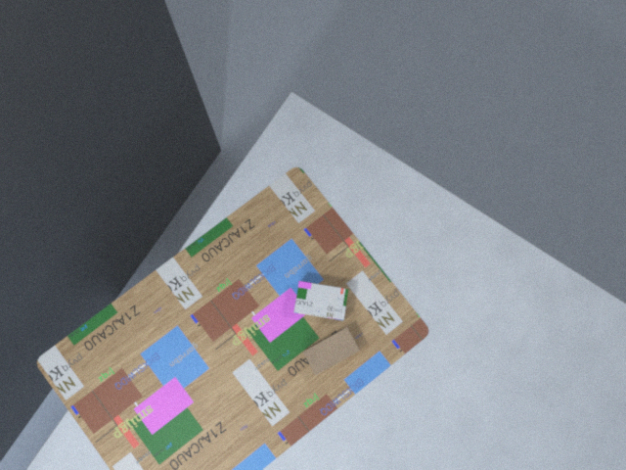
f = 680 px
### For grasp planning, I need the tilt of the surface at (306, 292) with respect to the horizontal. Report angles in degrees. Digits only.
0

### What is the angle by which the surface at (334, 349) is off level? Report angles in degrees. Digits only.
0

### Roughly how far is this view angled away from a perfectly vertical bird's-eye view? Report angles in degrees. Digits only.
10

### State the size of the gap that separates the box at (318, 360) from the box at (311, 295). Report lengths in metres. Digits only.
0.012

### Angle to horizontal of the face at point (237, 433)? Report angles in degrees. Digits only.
0

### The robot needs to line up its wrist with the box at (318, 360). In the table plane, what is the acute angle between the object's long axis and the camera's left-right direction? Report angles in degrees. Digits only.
29

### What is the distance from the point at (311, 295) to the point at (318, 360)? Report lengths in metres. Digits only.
0.103

